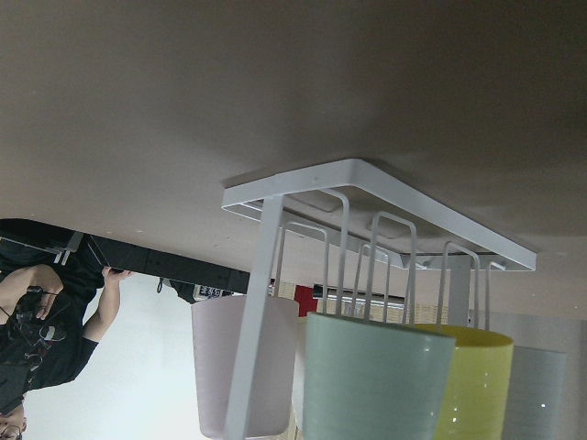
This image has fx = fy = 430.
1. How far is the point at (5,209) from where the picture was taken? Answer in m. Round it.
0.60 m
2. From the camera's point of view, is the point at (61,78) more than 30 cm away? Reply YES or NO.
NO
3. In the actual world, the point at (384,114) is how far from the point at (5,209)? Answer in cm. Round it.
62 cm
